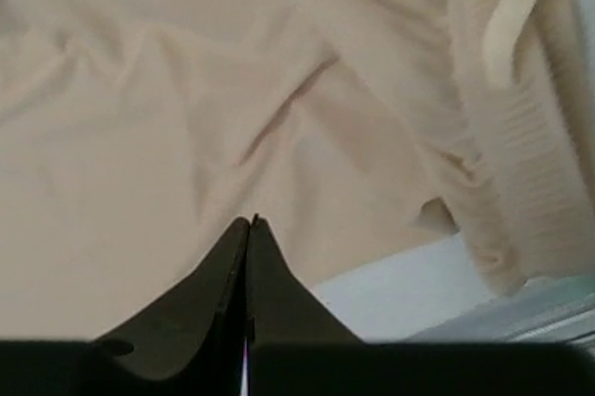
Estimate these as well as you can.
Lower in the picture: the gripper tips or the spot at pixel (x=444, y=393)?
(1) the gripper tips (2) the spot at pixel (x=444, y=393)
(2)
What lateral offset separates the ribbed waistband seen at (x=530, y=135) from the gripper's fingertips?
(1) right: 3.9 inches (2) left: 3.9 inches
(1)
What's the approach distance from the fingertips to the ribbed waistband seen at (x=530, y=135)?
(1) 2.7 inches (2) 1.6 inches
(1)
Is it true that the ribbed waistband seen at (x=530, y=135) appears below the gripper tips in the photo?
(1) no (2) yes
(1)
